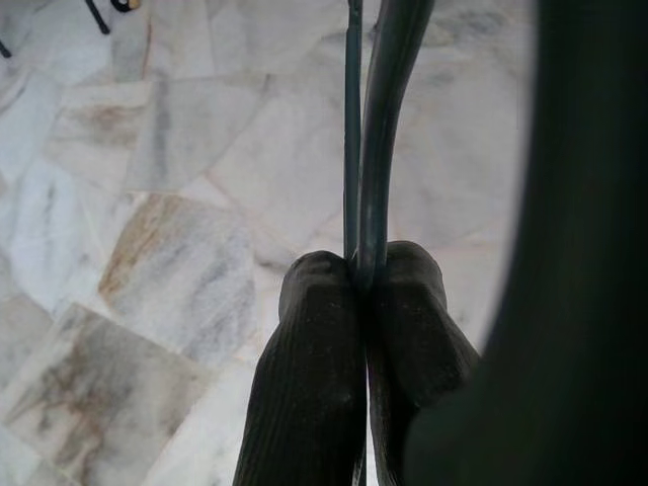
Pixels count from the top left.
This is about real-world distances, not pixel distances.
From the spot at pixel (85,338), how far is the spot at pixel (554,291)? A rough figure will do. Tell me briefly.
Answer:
Estimated: 107 centimetres.
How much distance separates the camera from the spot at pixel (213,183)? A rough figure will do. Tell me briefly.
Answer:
Close to 95 centimetres.
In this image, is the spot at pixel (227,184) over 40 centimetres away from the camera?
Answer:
Yes
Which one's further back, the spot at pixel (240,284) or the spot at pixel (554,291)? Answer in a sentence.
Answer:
It's the spot at pixel (240,284).
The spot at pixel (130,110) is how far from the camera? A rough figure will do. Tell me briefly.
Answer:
Somewhere near 110 centimetres.
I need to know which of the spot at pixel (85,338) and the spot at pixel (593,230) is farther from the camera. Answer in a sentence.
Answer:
The spot at pixel (85,338) is further away.
